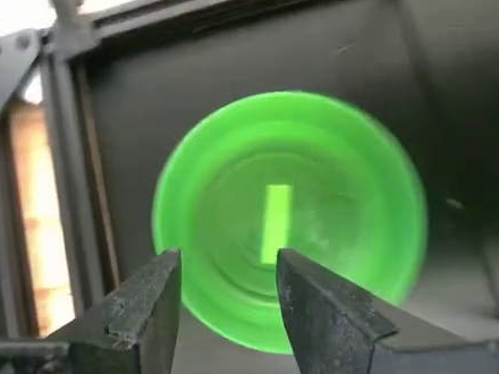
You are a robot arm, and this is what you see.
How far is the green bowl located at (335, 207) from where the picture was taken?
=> About 202 mm
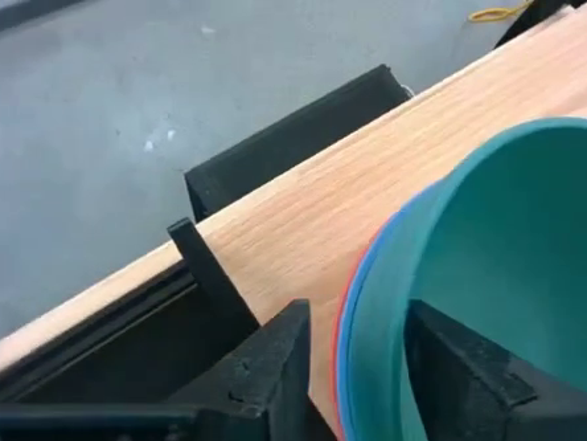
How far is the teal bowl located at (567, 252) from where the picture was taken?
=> About 173 mm
